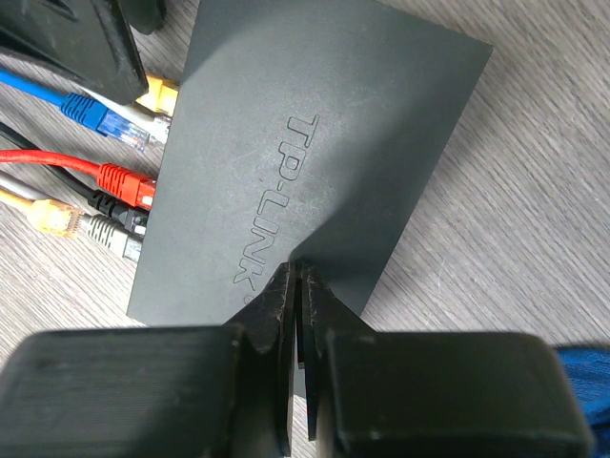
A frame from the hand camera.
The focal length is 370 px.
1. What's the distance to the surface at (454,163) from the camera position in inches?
6.1 inches
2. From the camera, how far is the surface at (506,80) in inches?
5.6 inches
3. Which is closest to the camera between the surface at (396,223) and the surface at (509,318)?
the surface at (396,223)
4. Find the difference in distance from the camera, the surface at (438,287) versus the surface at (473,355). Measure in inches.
5.4 inches
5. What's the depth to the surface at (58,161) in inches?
6.8 inches
